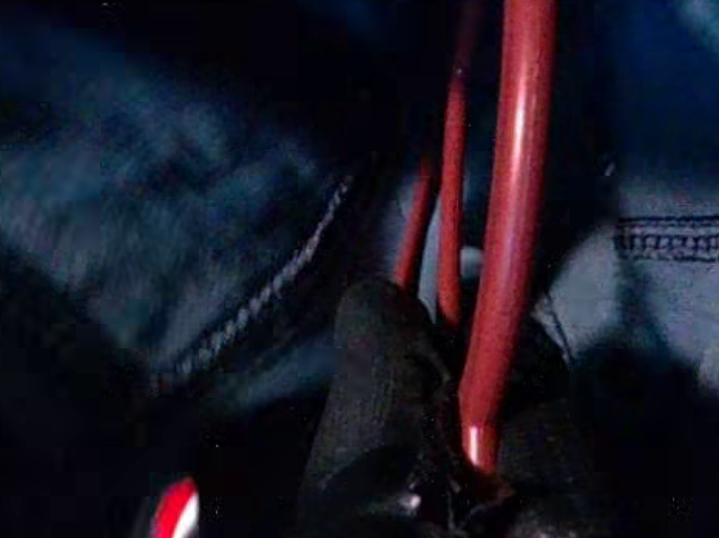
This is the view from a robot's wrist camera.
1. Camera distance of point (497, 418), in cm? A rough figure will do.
6
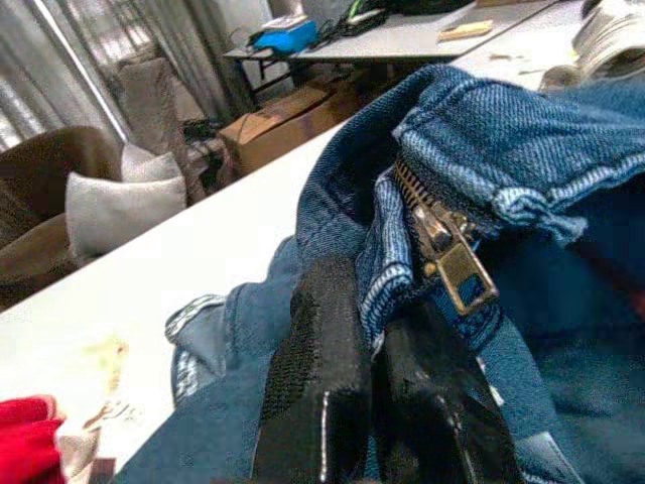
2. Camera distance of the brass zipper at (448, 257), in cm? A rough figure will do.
7
